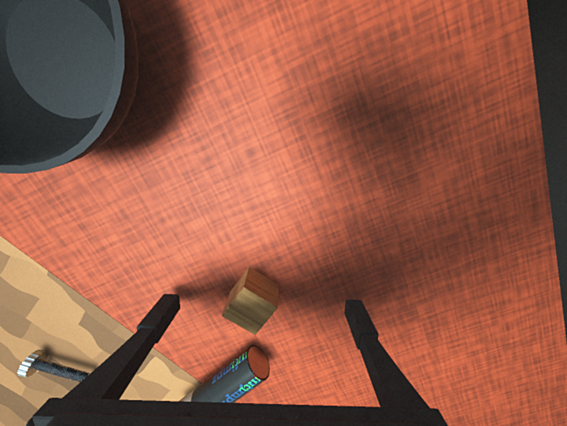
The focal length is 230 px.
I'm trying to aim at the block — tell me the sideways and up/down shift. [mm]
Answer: left by 4 millimetres / up by 11 millimetres
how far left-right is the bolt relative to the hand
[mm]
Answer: left by 138 millimetres
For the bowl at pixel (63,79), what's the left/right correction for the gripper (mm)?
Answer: left by 91 millimetres
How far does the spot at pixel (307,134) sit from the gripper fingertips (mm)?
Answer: 99 millimetres
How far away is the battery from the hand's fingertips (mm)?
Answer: 49 millimetres
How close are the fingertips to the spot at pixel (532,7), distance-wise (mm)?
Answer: 428 millimetres
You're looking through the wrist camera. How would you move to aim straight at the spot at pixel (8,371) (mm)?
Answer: left by 178 millimetres / down by 59 millimetres
